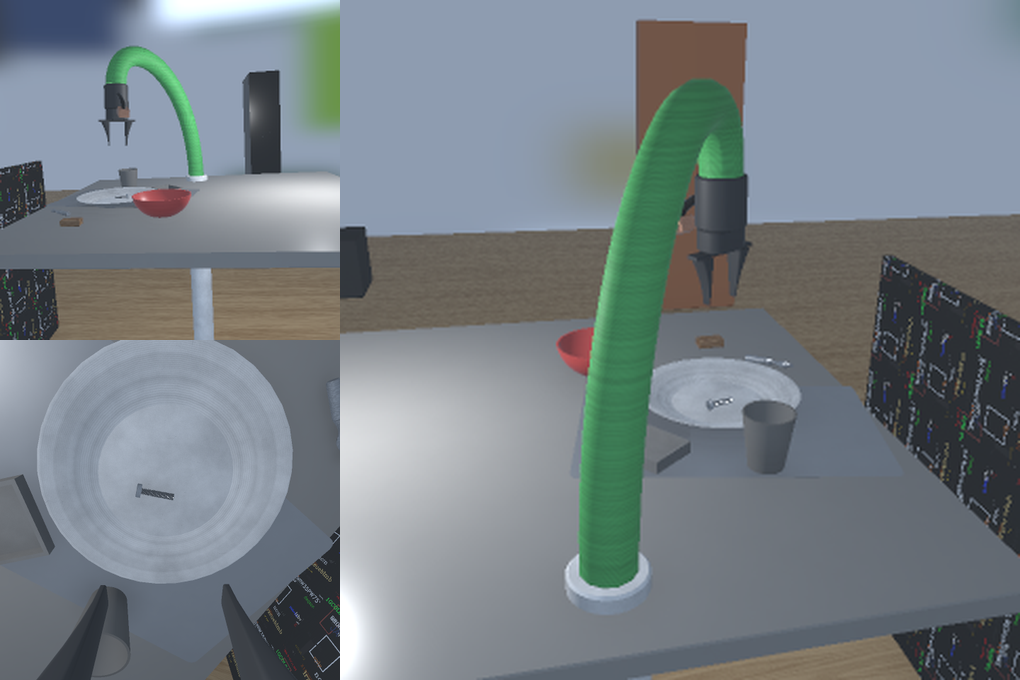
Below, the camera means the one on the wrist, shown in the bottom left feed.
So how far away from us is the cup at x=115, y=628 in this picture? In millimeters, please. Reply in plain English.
The cup at x=115, y=628 appears at a camera distance of 261 mm.
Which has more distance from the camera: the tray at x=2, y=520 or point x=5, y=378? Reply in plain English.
Between point x=5, y=378 and the tray at x=2, y=520, the object deeper in the scene is the tray at x=2, y=520.
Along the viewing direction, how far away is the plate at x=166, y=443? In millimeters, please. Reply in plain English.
The z-distance from the camera to the plate at x=166, y=443 is 253 mm.
